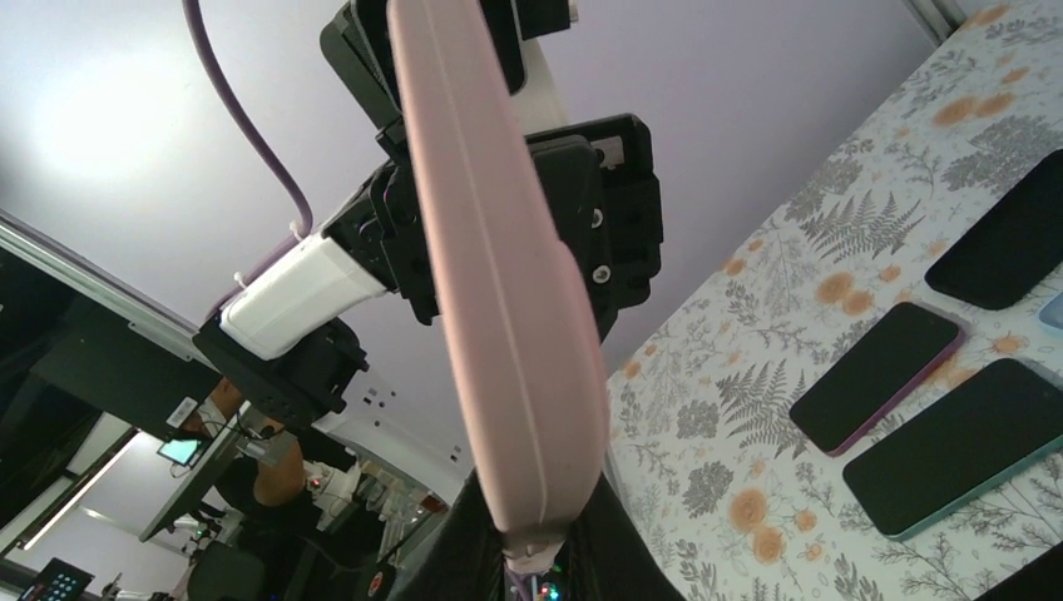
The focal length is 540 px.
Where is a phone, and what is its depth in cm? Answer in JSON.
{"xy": [913, 338], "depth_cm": 44.9}
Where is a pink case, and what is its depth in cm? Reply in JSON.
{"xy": [514, 306], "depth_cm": 6.9}
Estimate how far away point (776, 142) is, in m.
0.764
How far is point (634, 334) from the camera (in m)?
0.873
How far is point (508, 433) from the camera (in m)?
0.068
